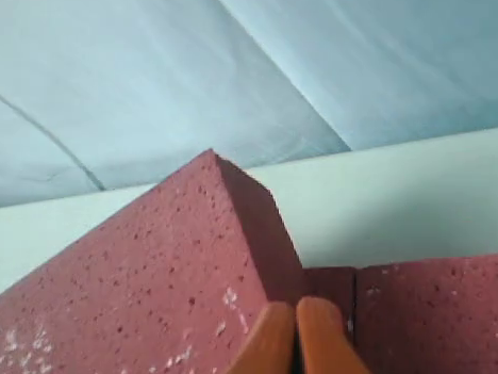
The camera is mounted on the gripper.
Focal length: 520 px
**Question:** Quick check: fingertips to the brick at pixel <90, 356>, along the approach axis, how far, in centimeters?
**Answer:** 7.2 centimeters

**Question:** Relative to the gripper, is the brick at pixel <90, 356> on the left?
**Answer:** yes

